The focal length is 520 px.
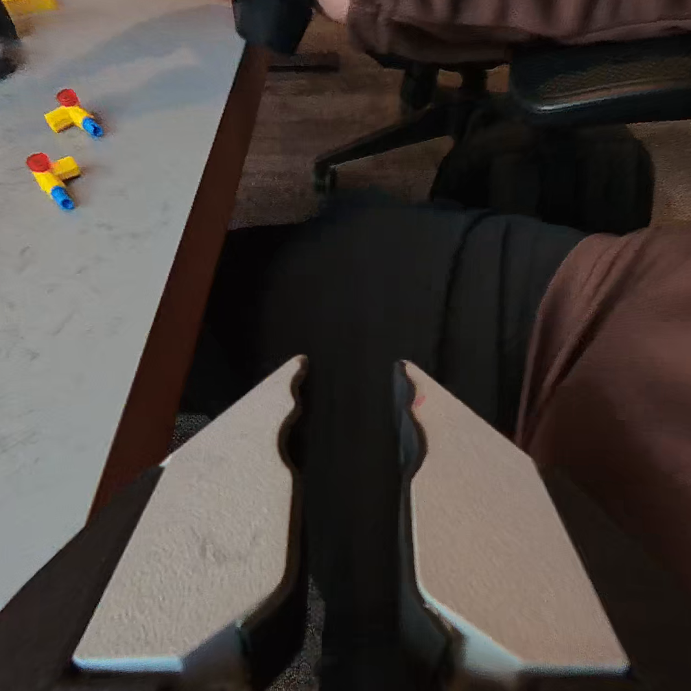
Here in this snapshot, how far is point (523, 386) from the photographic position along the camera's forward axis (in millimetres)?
242

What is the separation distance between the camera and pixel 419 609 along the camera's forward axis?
0.066 metres

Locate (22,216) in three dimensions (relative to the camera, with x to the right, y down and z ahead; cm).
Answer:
(-12.2, -4.6, 21.0)

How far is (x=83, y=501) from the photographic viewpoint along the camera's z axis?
131mm

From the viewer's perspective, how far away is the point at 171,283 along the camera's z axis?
0.612 feet

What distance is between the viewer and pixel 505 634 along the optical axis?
0.062 m

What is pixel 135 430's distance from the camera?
6.05 inches

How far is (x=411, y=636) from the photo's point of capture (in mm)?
71

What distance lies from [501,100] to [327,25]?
1.048 metres

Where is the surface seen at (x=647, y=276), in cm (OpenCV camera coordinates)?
(12.3, -2.5, 21.6)

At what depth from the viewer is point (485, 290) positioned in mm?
283

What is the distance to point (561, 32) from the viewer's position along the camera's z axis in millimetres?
265

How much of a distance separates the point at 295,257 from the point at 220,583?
0.253 m

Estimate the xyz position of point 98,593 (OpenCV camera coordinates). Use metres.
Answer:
(-0.034, 0.035, 0.068)
